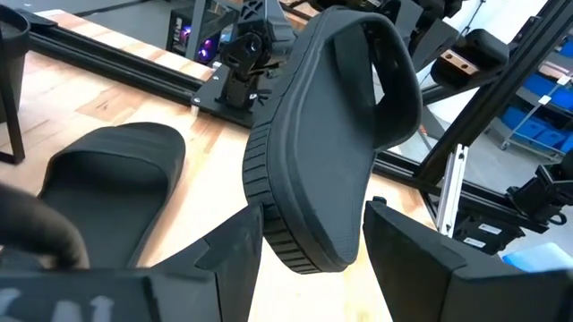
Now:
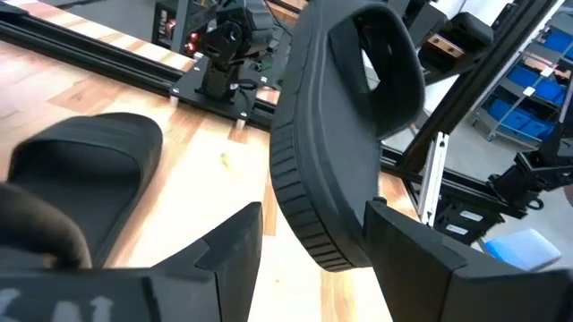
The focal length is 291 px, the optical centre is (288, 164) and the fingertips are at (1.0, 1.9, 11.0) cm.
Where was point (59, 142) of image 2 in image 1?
[89, 153]
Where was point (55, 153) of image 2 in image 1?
[86, 164]
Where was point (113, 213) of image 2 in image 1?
[142, 222]
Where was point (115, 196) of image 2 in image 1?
[144, 206]
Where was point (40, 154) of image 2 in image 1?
[71, 165]
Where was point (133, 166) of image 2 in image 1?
[160, 176]
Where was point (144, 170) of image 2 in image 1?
[171, 180]
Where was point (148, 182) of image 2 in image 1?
[172, 191]
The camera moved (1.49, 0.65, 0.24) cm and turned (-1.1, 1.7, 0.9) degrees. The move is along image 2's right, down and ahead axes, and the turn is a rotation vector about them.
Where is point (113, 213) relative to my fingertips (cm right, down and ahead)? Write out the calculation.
In image 1: (142, 222)
Lens distortion: small
With the camera's turn undone = (142, 222) rotated by (1.1, -1.7, -0.9) degrees = (133, 219)
Parallax in x = 133 - 113 = 20 px
Pixels from centre = 133 - 288 = -155 px
Depth = (focal length × move right - pixels from centre × move ahead) / parallax = (291 × 1.49 - (-155) × 0.24) / 20 = (433.59 - (-37.2)) / 20 = 470.79 / 20 = 23.5 cm
Right of the camera ≈ -14.3 cm
Down from the camera ≈ 4.0 cm
From the fingertips = (right, down, depth) - fingertips = (-14.3, 4.0, 23.5) - (1.0, 1.9, 11.0) = (-15.3, 2.1, 12.5) cm
Between the fingers? no
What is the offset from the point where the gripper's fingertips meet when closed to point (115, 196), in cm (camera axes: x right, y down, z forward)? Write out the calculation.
In image 1: (144, 206)
Lens distortion: small
With the camera's turn undone = (144, 206) rotated by (1.1, -1.7, -0.9) degrees = (134, 203)
Parallax in x = 134 - 115 = 19 px
Pixels from centre = 134 - 288 = -154 px
Depth = (focal length × move right - pixels from centre × move ahead) / parallax = (291 × 1.49 - (-154) × 0.24) / 19 = (433.59 - (-36.96)) / 19 = 470.55 / 19 = 24.8 cm
Right of the camera ≈ -14.9 cm
Down from the camera ≈ 2.8 cm
From the fingertips = (right, down, depth) - fingertips = (-14.9, 2.8, 24.8) - (1.0, 1.9, 11.0) = (-15.9, 0.9, 13.8) cm
Between the fingers? no
